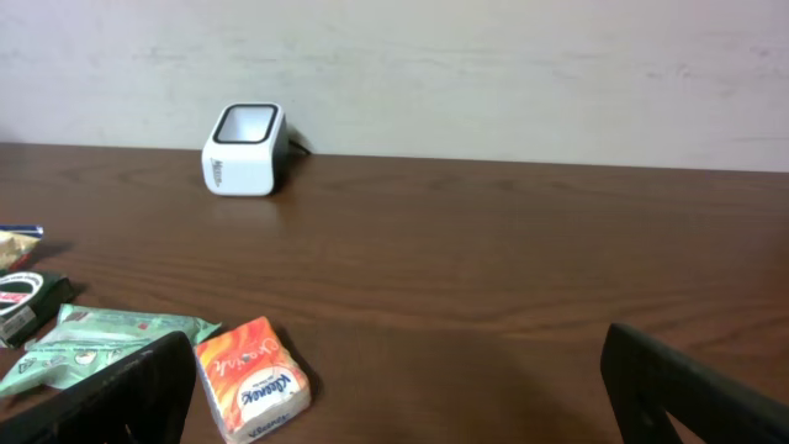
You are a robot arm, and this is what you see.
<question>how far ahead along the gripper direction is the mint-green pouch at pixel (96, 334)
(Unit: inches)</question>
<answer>5.7 in</answer>
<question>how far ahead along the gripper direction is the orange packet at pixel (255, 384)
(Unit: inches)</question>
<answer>4.1 in</answer>
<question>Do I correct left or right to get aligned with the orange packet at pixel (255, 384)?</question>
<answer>left</answer>
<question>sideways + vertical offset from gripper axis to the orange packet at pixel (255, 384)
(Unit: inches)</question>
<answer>left by 3.2 in and down by 4.6 in</answer>
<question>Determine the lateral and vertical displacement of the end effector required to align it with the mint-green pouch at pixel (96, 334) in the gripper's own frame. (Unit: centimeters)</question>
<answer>left by 20.5 cm and down by 11.5 cm</answer>
